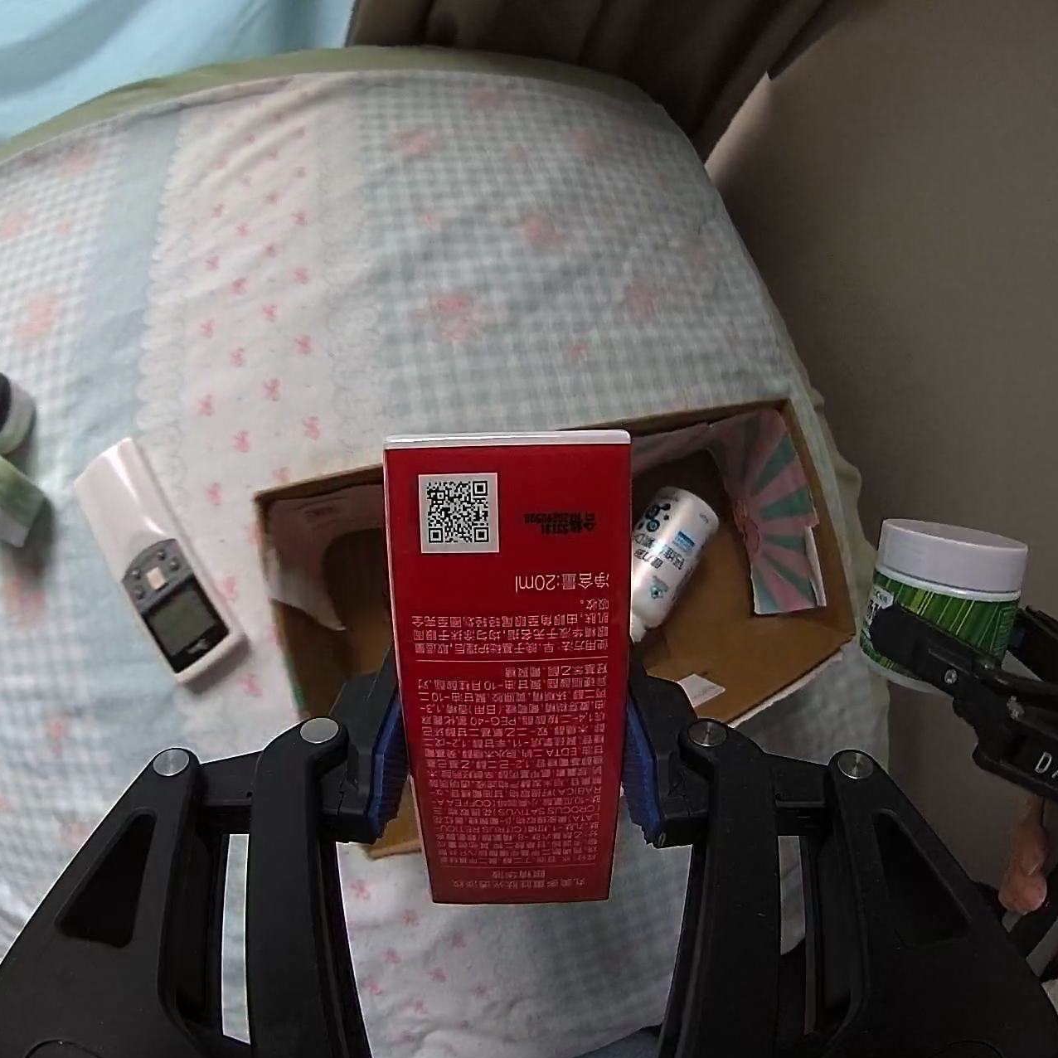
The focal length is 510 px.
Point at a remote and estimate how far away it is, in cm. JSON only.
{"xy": [157, 565], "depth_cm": 26.0}
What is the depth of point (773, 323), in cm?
43.1
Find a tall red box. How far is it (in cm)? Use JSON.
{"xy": [506, 598], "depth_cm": 8.4}
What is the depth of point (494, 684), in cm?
8.5
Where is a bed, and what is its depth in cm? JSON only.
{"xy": [431, 248], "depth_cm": 35.3}
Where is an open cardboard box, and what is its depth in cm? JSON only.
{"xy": [804, 638], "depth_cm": 28.4}
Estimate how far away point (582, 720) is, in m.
0.087
